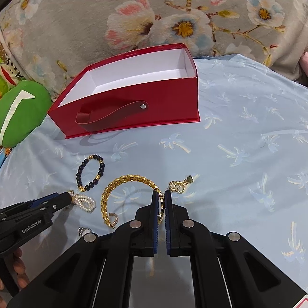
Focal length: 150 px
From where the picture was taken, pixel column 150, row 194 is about 183 mm away.
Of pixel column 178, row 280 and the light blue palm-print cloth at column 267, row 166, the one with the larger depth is the light blue palm-print cloth at column 267, row 166.
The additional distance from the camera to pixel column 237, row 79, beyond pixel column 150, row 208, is 243 mm.
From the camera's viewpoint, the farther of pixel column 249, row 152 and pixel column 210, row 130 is pixel column 210, row 130.
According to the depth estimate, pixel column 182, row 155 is 217 mm from the camera.
